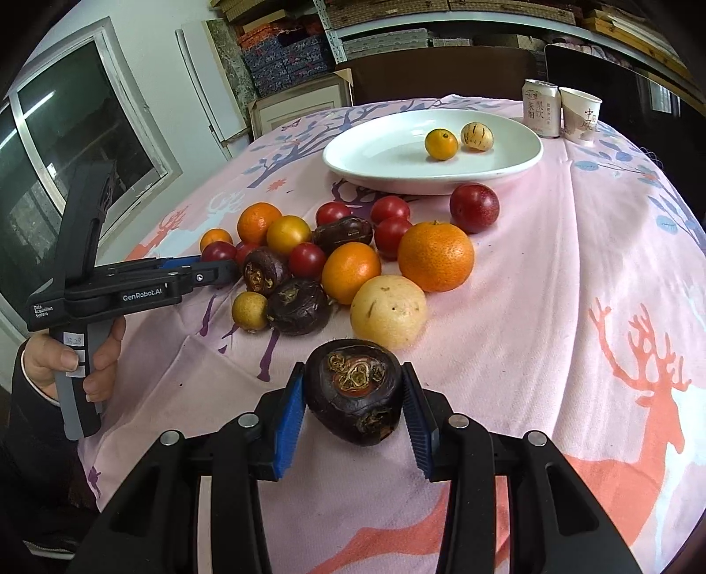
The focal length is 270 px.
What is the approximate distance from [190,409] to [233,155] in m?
1.57

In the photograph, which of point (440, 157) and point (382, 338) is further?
point (440, 157)

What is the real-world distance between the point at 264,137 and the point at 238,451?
740 millimetres

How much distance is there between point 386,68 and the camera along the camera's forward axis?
33.62 inches

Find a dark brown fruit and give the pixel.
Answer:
(355, 395)

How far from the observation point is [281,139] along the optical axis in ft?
1.72

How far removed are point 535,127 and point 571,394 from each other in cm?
39.5

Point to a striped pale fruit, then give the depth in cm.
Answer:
(477,137), 24.1 cm

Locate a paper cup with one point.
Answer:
(580, 115)

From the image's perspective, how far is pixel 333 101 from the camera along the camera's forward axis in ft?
3.34

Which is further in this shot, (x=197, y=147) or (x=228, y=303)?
(x=197, y=147)

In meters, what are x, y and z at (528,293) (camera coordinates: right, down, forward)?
(0.108, -0.005, 0.144)

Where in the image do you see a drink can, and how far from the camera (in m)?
(541, 108), 0.250 m

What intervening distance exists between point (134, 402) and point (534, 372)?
29.8cm

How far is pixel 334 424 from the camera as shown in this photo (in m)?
0.10

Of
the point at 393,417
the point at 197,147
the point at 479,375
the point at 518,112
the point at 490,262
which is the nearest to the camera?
the point at 393,417

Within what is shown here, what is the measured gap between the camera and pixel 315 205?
10.80 inches

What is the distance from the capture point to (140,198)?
3.107 ft

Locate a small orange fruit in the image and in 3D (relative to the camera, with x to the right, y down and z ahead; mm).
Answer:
[441,144], at (94, -170, 248)

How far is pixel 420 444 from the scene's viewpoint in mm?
76

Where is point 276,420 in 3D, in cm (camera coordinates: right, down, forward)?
(-2.5, 3.7, 7.7)

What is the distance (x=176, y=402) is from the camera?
161 mm

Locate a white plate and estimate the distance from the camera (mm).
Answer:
(375,161), 297 mm
